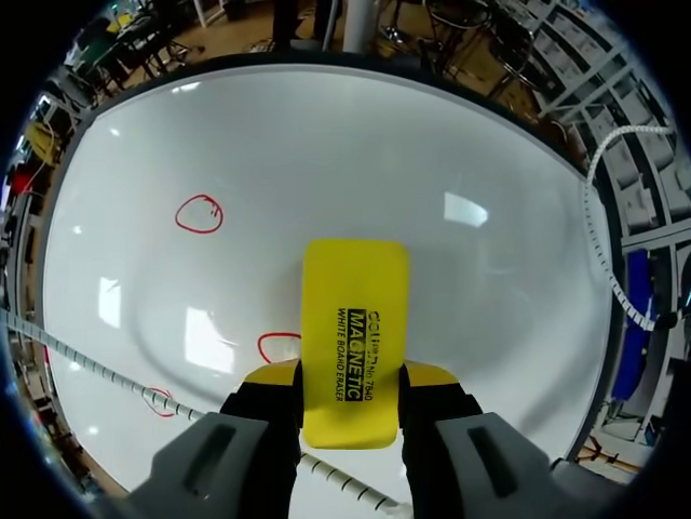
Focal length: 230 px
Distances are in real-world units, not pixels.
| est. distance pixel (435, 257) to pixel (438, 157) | 3 inches |
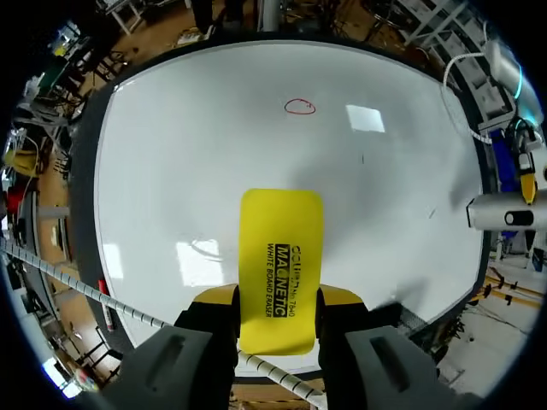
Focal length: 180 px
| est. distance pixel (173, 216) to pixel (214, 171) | 3 inches |
